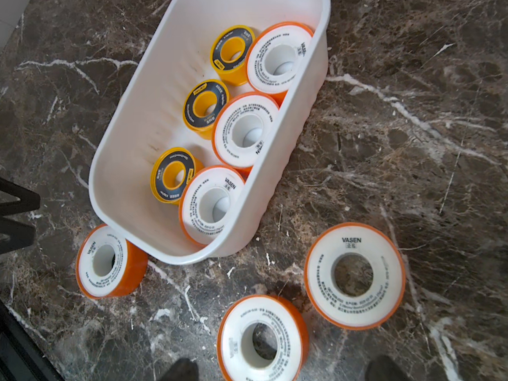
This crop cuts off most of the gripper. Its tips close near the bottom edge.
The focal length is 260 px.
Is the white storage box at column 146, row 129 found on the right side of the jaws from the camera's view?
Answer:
No.
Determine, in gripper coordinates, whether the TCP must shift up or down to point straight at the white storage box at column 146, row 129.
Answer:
Up.
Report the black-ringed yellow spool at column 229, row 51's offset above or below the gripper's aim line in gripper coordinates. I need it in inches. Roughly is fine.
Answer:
Up by 4 inches.
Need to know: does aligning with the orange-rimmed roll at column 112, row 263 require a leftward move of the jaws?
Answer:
Yes.
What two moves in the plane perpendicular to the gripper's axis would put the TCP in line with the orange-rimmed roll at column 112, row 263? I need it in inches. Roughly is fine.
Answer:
Left by 7 inches / down by 3 inches.
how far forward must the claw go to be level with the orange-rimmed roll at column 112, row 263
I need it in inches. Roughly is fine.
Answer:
7 inches.
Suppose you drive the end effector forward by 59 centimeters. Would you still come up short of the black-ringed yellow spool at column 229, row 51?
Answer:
No.
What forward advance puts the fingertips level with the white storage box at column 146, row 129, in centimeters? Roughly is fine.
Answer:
22 centimeters.
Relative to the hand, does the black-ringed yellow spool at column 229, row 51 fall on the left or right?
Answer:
Left.
